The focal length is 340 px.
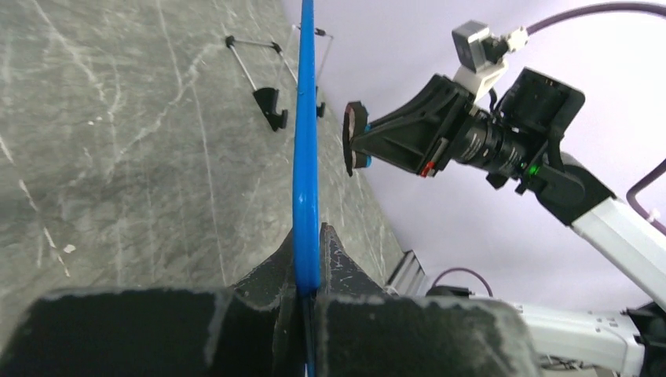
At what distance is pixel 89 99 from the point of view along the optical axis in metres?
0.32

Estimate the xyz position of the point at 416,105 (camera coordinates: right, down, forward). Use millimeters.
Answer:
(92, -92, 367)

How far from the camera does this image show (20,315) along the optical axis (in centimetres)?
22.4

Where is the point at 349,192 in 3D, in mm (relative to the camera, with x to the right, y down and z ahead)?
(34, 4, 680)

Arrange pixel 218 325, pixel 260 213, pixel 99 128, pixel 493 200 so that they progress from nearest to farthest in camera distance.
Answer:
pixel 218 325
pixel 99 128
pixel 260 213
pixel 493 200

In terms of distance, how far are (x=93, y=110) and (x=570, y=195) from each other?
0.49 m

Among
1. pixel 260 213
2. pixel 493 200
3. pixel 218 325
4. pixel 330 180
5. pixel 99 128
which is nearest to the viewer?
pixel 218 325

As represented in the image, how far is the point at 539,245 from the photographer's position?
0.70 meters

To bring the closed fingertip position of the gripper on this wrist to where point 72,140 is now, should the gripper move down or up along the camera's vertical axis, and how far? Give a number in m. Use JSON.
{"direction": "up", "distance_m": 0.061}

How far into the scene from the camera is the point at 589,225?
371 millimetres

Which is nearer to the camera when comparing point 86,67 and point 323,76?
point 86,67

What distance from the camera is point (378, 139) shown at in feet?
1.19

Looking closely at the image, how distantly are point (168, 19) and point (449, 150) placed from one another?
406 millimetres

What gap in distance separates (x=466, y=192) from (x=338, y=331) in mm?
764

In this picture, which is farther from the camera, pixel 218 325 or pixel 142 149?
pixel 142 149

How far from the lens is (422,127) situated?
358 millimetres

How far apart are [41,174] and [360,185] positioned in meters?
0.56

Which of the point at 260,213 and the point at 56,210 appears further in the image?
the point at 260,213

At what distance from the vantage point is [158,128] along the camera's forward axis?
0.37m

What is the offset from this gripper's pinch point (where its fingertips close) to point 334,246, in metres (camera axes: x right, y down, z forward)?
(0.007, 0.001, -0.038)

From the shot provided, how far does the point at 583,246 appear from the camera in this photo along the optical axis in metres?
0.66

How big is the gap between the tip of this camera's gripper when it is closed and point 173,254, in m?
0.24

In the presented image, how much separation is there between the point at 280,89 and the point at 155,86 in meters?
0.27

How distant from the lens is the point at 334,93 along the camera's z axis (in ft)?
2.69

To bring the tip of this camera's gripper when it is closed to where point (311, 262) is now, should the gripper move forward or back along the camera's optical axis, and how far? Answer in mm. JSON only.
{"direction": "back", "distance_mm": 67}

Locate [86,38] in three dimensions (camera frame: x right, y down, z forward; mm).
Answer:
(-252, -157, 344)

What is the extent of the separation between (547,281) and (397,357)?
0.83 meters
